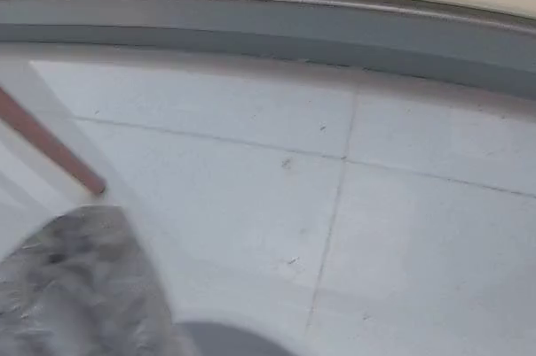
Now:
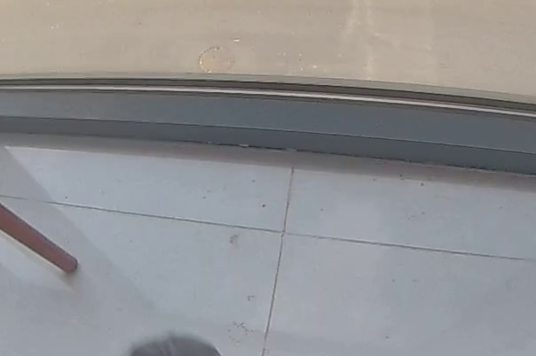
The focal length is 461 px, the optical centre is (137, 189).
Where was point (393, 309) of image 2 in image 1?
[465, 255]
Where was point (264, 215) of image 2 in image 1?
[322, 139]
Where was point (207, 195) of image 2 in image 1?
[257, 113]
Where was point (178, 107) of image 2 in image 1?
[228, 14]
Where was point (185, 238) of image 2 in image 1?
[231, 160]
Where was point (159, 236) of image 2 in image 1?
[200, 157]
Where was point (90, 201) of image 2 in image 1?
[124, 117]
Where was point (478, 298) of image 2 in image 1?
out of view
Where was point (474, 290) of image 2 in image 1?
out of view
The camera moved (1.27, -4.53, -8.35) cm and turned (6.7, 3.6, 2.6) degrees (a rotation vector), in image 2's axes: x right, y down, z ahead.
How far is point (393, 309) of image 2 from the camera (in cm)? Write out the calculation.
Same point in image 1: (465, 255)
Lens distortion: too large to triangulate
Estimated depth ≈ 55.2 cm
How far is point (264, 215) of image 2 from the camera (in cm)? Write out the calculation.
Same point in image 1: (322, 139)
Lens distortion: too large to triangulate
Estimated depth ≈ 66.9 cm
